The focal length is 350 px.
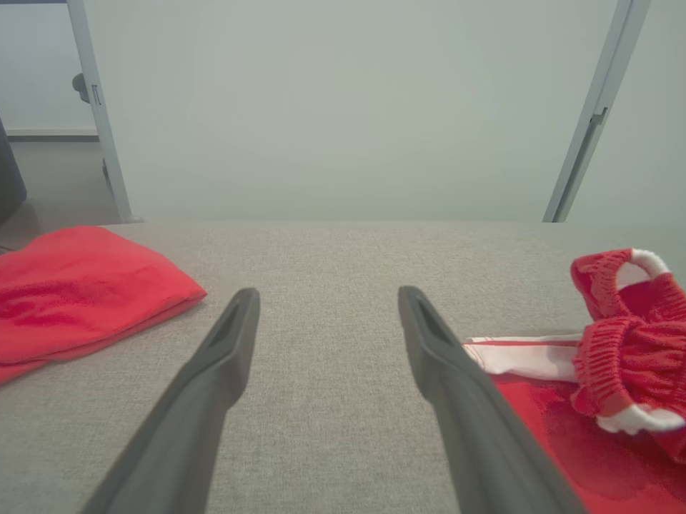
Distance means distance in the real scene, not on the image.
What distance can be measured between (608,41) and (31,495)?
3.394ft

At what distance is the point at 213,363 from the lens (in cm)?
7.5

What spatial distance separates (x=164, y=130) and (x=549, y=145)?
82.1 cm

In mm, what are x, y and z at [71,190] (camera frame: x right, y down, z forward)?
(-1290, -319, 1616)

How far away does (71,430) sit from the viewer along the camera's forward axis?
192mm

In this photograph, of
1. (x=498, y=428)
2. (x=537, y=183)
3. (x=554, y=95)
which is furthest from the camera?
(x=537, y=183)

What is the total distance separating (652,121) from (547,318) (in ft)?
2.61

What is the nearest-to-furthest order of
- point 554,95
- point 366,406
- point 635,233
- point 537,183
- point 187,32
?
point 366,406 < point 635,233 < point 187,32 < point 554,95 < point 537,183

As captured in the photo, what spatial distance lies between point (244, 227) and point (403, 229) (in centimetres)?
20.5

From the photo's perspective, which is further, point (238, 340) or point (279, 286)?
point (279, 286)

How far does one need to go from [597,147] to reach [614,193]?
0.14 m

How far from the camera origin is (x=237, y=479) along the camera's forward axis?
178 millimetres

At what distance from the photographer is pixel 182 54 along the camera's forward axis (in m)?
0.64

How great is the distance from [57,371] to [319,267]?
8.84 inches

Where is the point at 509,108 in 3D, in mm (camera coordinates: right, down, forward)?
(346, -308, 743)

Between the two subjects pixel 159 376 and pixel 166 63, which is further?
pixel 166 63

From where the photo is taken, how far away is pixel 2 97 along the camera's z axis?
2.17 meters

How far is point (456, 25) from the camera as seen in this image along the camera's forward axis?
0.66m

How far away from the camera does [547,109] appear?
752 millimetres

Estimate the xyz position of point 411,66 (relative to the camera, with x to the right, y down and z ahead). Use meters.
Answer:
(0.132, -0.365, 0.687)

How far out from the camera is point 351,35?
2.136ft

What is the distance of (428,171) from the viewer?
2.600 ft
